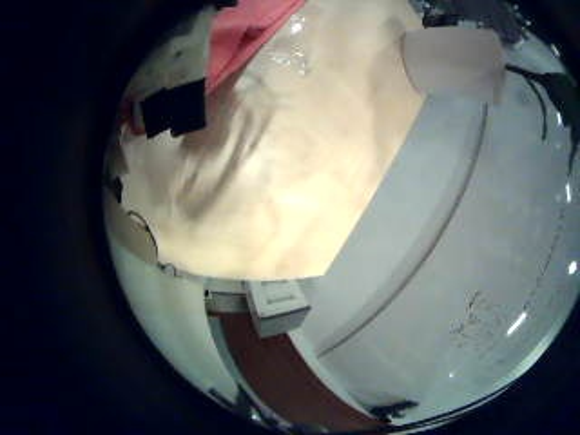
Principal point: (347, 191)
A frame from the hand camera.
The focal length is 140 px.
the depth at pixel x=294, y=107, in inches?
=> About 5.8 inches
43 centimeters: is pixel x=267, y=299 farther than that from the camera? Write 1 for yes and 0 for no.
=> 1
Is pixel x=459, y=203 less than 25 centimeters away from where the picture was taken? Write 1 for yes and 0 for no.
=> 0
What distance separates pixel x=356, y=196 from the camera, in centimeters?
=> About 28.8 centimeters
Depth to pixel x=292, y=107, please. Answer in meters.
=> About 0.145 meters
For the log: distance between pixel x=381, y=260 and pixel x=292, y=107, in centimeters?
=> About 78.1 centimeters
